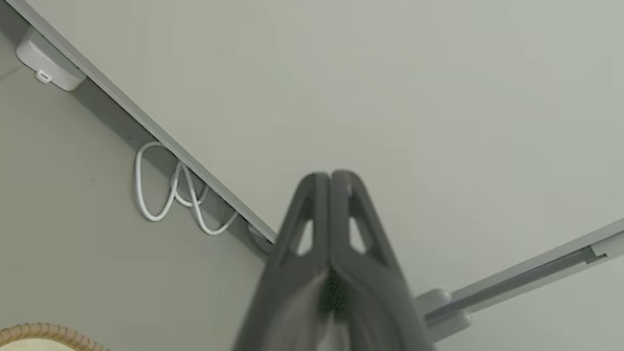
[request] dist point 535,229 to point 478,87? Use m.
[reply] 0.28 m
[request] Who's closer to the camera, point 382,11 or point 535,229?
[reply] point 382,11
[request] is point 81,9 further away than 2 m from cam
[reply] no
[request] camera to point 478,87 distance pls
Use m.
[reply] 0.68 m
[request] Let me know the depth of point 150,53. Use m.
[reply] 0.70 m
